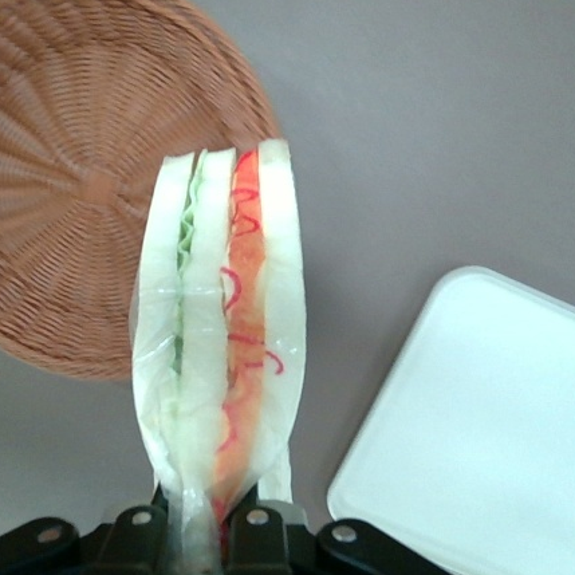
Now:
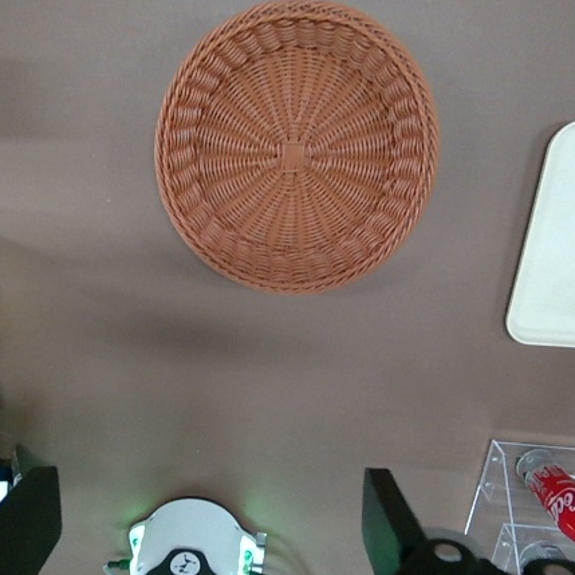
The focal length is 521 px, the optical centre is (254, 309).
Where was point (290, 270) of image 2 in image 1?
[53, 334]
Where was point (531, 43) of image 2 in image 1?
[444, 151]
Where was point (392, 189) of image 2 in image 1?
hidden
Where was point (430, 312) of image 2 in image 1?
hidden
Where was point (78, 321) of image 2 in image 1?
out of view
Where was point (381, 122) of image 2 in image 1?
hidden
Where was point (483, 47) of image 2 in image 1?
[383, 135]
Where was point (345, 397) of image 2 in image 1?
[103, 517]
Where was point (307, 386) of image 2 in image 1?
[58, 487]
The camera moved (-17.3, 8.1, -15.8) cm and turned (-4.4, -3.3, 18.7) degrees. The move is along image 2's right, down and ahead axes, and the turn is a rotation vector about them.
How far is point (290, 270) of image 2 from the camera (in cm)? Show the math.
In image 1: (53, 334)
Lens distortion: small
With the camera's turn undone = (53, 334) rotated by (4.4, 3.3, -18.7) degrees = (99, 351)
Disparity in x = 99 - 290 = -191 px
Pixels from centre = 99 - 254 = -155 px
Depth = (focal length * move right - pixels from centre * move ahead) / disparity = (521 * (-17.3) - (-155) * (-15.8)) / (-191) = (-9013.3 - 2449) / (-191) = -11462.3 / (-191) = 60.0 cm
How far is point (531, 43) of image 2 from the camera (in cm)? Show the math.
In image 1: (444, 151)
Lens distortion: small
With the camera's turn undone = (444, 151) rotated by (4.4, 3.3, -18.7) degrees = (414, 42)
Disparity in x = 414 - 531 = -117 px
Pixels from centre = 414 - 254 = 160 px
Depth = (focal length * move right - pixels from centre * move ahead) / disparity = (521 * (-17.3) - 160 * (-15.8)) / (-117) = (-9013.3 - (-2528)) / (-117) = -6485.3 / (-117) = 55.4 cm
